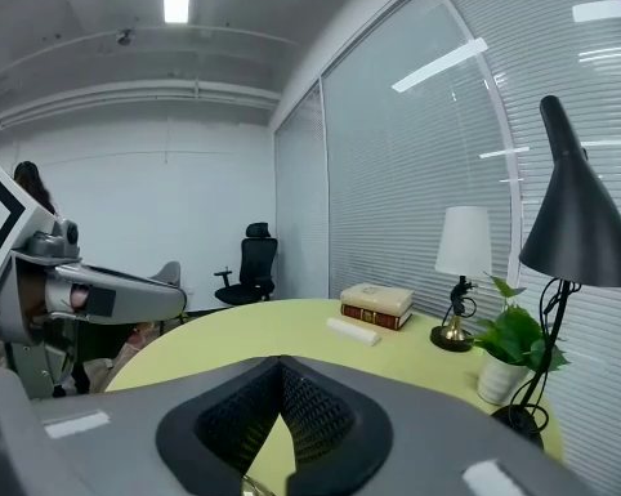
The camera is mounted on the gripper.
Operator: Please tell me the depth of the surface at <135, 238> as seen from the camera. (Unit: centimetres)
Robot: Around 174.2 centimetres.
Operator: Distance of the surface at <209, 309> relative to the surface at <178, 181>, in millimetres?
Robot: It's about 1676 millimetres.
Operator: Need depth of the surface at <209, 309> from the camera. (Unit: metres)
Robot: Close to 2.173 metres.
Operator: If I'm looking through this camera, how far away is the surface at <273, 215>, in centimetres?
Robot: 251.9 centimetres or so.
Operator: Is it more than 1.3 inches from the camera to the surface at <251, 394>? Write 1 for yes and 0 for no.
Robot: 1
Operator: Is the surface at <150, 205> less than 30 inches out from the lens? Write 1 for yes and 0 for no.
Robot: 0
